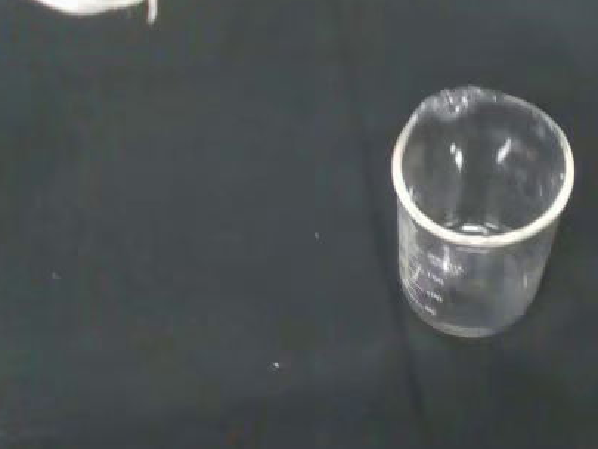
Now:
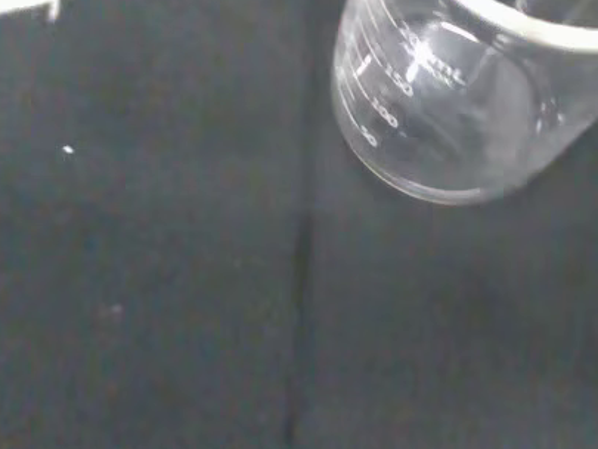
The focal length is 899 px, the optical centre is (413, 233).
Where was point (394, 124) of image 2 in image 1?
[441, 300]
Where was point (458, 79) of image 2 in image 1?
[465, 270]
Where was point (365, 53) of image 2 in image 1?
[415, 269]
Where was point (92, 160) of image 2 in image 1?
[285, 367]
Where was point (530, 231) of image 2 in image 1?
[540, 337]
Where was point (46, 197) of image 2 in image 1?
[267, 394]
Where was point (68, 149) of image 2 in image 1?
[271, 365]
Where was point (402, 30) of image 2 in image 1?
[428, 255]
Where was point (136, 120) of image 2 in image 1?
[302, 339]
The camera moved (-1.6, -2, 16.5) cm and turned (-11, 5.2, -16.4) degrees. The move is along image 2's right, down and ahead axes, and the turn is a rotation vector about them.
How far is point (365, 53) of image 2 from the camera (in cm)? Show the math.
Match in image 1: (415, 269)
Lens distortion: small
Without the rotation = (415, 269) rotated by (11, -5.2, 16.4) degrees = (348, 85)
Shift in y = 85 - 53 = 32 px
Pixels from centre = 85 - 233 = -148 px
Depth = (focal length × move down - pixels from centre × move ahead) / shift = (899 × (-2) - (-148) × 16.5) / 32 = (-1798 - (-2442)) / 32 = 644 / 32 = 20.1 cm
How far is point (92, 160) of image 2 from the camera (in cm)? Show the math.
Match in image 1: (285, 367)
Lens distortion: small
Without the rotation = (285, 367) rotated by (11, -5.2, 16.4) degrees = (194, 143)
Shift in x = 194 - 92 = 102 px
Pixels from centre = 194 - 413 = -219 px
Depth = (focal length × move right - pixels from centre × move ahead) / shift = (899 × (-1.6) - (-219) × 16.5) / 102 = (-1438.4 - (-3613.5)) / 102 = 2175.1 / 102 = 21.3 cm
